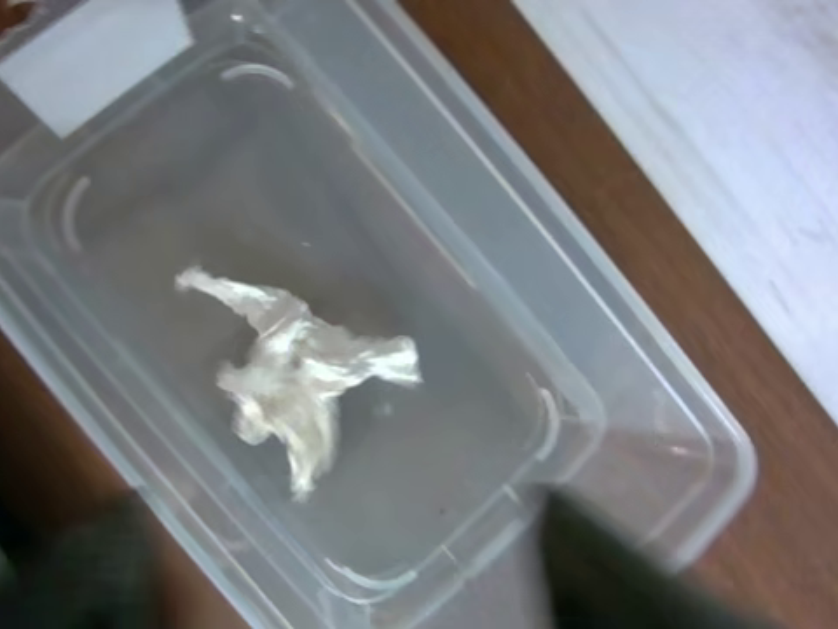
Must the jaws be moved left so they line up with the white label?
=> yes
Along the approach vector, what's the offset from the TCP to the white label in cm?
=> 19.8 centimeters
